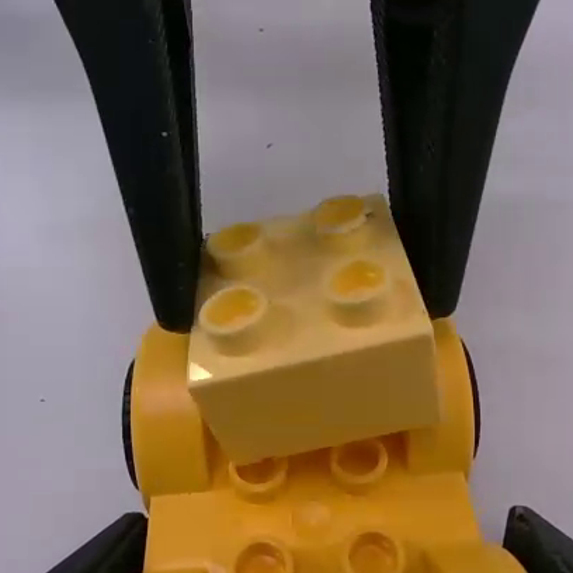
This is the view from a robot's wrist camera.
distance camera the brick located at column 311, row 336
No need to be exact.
It's about 75mm away.

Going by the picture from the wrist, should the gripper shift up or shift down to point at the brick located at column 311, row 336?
Up in the wrist-cam view.

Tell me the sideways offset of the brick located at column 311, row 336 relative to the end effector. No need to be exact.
2mm to the left, approximately.

